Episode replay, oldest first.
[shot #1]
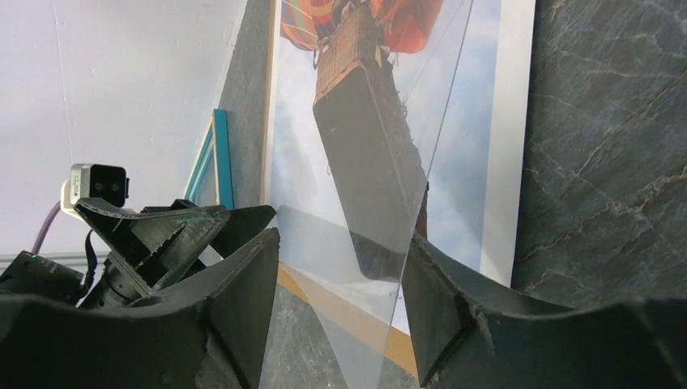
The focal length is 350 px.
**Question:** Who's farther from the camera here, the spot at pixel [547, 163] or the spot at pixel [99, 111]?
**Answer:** spot at pixel [99, 111]

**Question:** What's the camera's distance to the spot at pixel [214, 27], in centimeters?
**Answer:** 55.5

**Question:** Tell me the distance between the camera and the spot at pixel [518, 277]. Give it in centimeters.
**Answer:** 14.4

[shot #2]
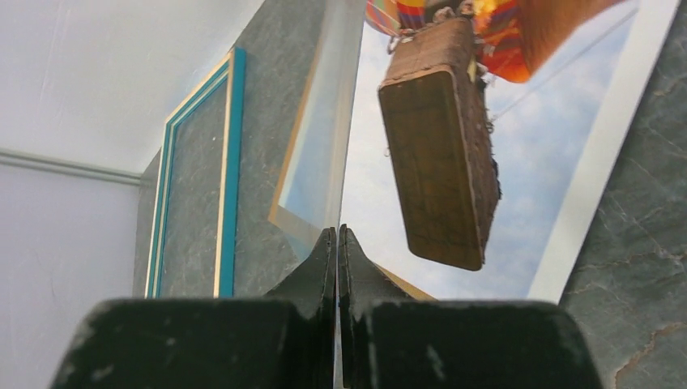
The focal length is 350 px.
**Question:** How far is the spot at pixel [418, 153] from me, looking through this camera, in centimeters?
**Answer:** 27.8

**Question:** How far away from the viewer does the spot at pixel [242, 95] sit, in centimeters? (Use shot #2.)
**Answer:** 54.6

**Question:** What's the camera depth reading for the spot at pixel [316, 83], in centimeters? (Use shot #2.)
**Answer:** 39.8

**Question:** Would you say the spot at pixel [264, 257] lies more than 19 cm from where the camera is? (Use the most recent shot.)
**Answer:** yes

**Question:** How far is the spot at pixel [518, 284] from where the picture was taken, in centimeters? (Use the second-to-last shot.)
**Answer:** 14.4

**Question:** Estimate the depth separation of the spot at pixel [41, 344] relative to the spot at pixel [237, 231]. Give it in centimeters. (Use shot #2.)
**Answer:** 26.1

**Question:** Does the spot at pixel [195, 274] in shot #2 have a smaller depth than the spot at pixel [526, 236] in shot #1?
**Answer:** no

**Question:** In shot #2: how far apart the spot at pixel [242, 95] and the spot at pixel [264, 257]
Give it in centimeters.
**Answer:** 26.8

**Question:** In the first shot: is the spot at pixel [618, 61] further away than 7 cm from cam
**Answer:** yes

